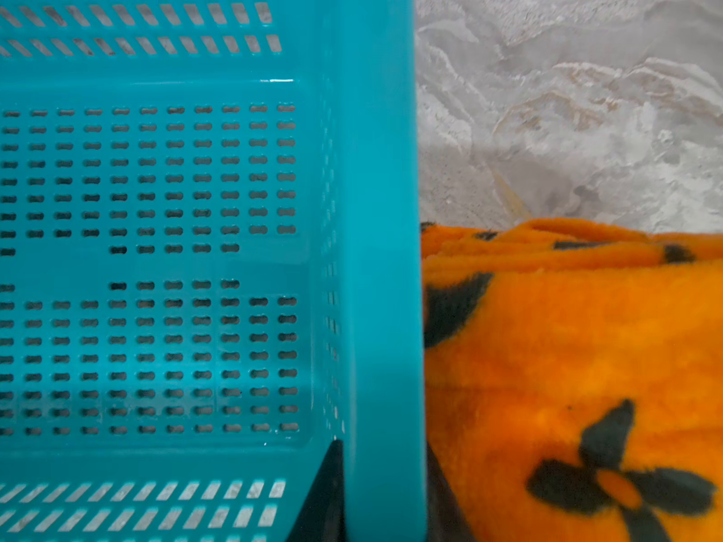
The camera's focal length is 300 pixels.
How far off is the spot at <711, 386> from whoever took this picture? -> 0.070 metres
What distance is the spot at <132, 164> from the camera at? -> 0.161 metres
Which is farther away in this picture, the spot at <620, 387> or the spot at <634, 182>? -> the spot at <634, 182>
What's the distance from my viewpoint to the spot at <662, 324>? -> 0.071 metres
